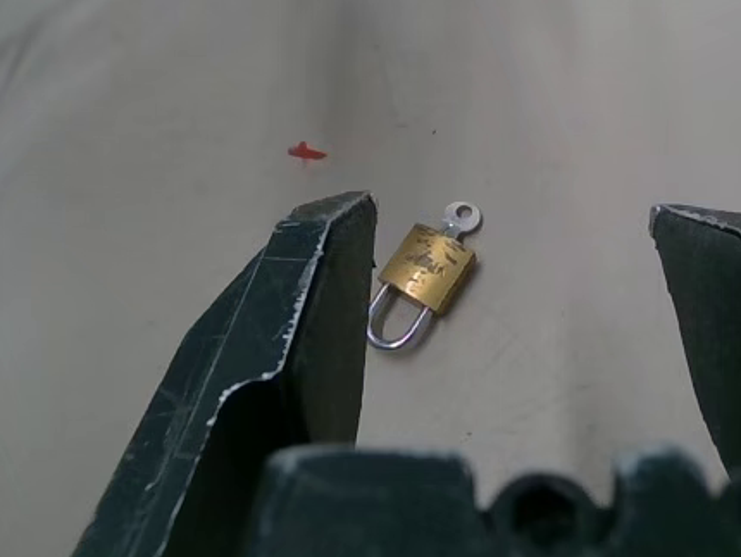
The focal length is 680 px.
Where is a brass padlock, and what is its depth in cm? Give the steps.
Pixel: (428, 269)
Edge pixels: (375, 346), (474, 205)
Size in pixels = √((474 - 375)² + (346 - 205)²) = 172 px
Real size ≈ 5.5 cm
Distance = focal length · real size / size in pixels = 680 · 5.5 / 172 = 21.7 cm
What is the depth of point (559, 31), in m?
0.256
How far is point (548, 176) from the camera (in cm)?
22.4
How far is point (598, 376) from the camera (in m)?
0.188
